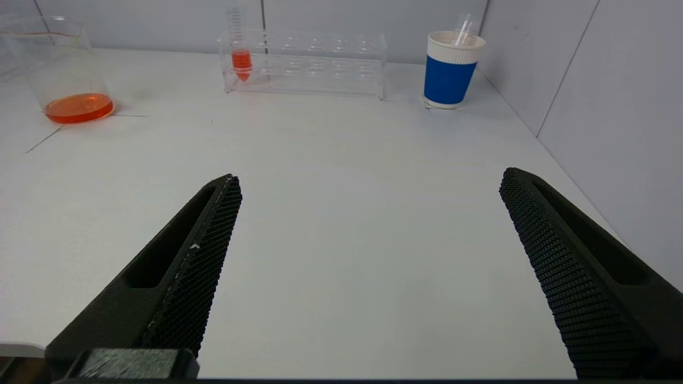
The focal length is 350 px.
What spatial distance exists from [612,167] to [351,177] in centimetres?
25.0

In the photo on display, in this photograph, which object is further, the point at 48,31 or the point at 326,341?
the point at 48,31

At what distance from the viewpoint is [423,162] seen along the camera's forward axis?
391 mm

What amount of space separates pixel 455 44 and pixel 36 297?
1.733 ft

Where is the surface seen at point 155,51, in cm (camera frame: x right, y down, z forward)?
(-35.5, -27.3, 64.8)

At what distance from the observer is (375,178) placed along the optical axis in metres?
0.363

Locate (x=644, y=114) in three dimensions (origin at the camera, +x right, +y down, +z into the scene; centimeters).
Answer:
(25.7, -7.0, 29.4)

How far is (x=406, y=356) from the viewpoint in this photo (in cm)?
21.7

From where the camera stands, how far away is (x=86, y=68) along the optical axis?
1.323ft

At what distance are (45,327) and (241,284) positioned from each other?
12.2cm

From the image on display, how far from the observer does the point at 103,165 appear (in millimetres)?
359

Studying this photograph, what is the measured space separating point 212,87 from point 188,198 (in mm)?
269

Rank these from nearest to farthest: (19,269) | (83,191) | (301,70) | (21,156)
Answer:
(19,269) < (83,191) < (21,156) < (301,70)

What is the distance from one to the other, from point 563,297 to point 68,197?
0.387 m

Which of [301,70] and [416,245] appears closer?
[416,245]

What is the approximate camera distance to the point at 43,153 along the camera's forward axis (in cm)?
37.1

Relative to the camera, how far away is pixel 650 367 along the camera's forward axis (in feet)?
0.209

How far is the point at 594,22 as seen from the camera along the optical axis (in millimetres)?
356

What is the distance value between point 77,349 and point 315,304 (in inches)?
7.39

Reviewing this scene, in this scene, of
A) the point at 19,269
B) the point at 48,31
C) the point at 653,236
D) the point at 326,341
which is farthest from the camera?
the point at 48,31

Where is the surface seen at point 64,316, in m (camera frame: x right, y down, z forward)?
(-0.184, 0.079, 0.226)

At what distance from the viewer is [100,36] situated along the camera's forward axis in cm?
64.1

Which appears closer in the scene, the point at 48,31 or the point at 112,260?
the point at 112,260
